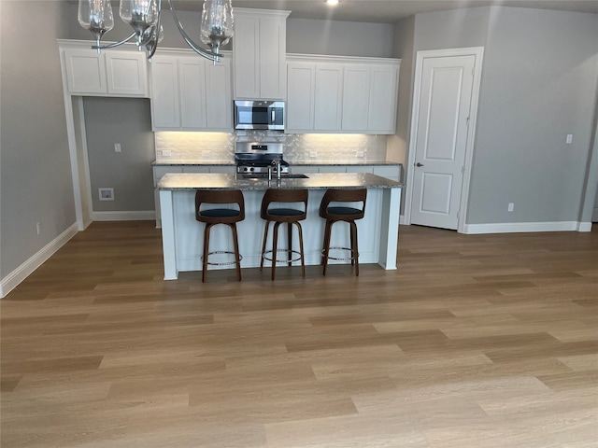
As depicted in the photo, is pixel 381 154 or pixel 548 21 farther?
pixel 381 154

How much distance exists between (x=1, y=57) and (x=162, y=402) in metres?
3.23

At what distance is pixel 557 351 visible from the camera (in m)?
2.69

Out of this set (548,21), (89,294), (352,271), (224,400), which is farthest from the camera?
(548,21)

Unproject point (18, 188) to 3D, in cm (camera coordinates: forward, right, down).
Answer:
(376, -253, -32)

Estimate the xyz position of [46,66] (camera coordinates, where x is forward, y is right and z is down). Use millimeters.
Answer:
(4512, -2738, -1705)

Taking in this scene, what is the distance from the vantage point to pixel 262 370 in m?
2.43

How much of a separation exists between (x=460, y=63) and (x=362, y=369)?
4.37 m

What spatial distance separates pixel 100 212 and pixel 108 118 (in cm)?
134

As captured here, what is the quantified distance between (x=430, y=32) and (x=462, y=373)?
453cm

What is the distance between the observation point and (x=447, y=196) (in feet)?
18.6

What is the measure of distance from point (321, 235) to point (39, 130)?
3.08 metres

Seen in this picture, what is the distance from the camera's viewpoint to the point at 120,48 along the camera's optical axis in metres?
5.18

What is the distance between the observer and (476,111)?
5.27 m

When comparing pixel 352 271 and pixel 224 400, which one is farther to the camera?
pixel 352 271

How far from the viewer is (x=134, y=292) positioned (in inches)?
138

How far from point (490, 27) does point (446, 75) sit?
2.30 ft

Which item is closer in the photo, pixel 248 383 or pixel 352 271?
pixel 248 383

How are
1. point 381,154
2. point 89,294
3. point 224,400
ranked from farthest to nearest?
point 381,154 > point 89,294 > point 224,400

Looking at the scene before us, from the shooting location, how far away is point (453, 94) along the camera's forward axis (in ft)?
17.7

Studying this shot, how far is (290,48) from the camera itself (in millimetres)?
5934

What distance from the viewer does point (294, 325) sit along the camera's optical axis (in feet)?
9.77

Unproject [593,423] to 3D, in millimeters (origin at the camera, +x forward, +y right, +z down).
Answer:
(2021, 1431, 968)
